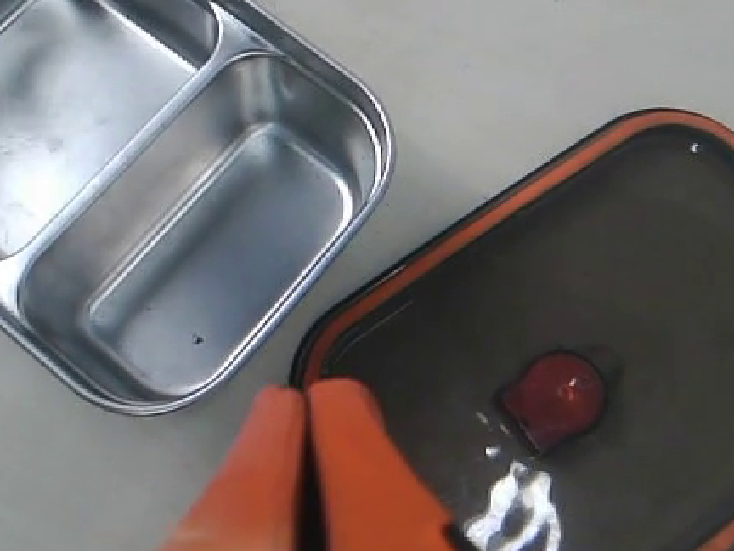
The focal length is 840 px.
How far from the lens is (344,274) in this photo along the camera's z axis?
36.1cm

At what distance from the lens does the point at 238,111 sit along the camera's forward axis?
36.2 centimetres

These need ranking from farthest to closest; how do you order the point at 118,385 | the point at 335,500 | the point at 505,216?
the point at 505,216 → the point at 118,385 → the point at 335,500

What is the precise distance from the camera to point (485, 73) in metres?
0.39

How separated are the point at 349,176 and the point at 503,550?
164 millimetres

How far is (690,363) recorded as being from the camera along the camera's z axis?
35.3 centimetres

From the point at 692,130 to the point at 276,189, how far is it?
0.609 feet

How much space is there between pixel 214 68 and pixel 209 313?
102 millimetres

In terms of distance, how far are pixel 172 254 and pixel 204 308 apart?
1.14 inches

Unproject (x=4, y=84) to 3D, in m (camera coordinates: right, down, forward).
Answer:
(-0.170, -0.090, 0.380)

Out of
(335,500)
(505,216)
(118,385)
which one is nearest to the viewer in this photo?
(335,500)

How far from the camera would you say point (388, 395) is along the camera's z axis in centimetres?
34.5

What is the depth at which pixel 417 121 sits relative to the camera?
1.254 feet

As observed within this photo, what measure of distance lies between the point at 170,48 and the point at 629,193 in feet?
0.72

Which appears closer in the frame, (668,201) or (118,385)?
(118,385)

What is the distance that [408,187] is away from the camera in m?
0.37

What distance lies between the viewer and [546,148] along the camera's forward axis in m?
0.38

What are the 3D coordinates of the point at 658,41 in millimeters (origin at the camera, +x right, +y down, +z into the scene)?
(135, -109, 398)

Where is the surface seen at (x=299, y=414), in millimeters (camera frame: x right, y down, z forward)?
(-8, 17, 106)

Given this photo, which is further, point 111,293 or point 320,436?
point 111,293

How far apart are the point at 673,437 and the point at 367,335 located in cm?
12.5

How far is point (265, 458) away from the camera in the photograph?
0.09 m

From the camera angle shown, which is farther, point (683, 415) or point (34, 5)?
point (34, 5)
